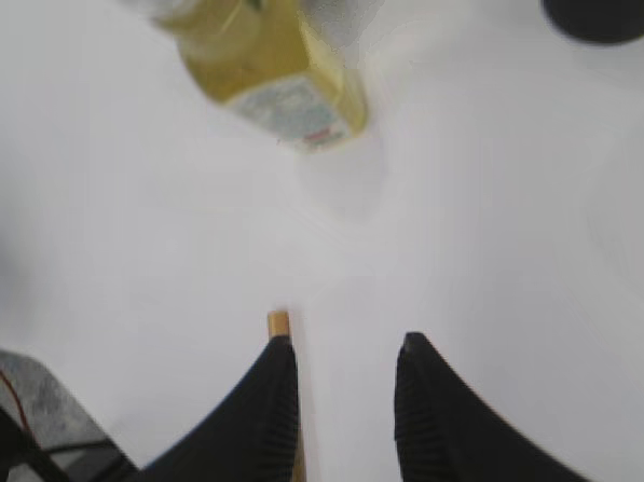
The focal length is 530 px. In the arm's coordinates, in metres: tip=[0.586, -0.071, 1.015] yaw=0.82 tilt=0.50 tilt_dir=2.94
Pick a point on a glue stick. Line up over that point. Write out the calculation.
Glue stick: pixel (279, 324)
Where the gripper would land: (433, 278)
Gap right in the image ~ -0.101 m
Gap up in the image ~ -0.031 m
Image right, in the arm's axes = (cos(yaw), sin(yaw)) = (cos(0.82), sin(0.82)) = (0.682, 0.731)
Image up, in the arm's axes = (-sin(yaw), cos(yaw)) = (-0.731, 0.682)
Move = gap right * image right + gap up * image up = -0.101 * (0.682, 0.731) + (-0.031) * (-0.731, 0.682) = (-0.046, -0.095) m
Goal = tip + move = (0.586, -0.071) + (-0.046, -0.095) = (0.540, -0.166) m
Distance to move = sqrt((-0.046)**2 + (-0.095)**2) = 0.106 m
Lined up already (within 0.02 m)? 0.106 >= 0.02, so no
